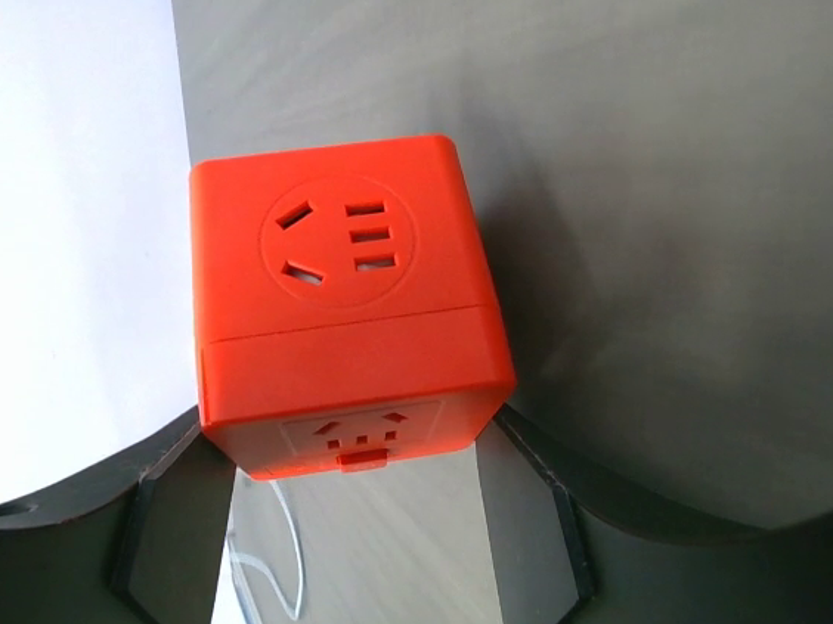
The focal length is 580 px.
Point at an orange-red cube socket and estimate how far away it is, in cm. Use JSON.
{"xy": [350, 342], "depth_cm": 10.4}
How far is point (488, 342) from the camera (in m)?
0.104
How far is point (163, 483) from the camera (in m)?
0.089
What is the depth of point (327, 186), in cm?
11.9
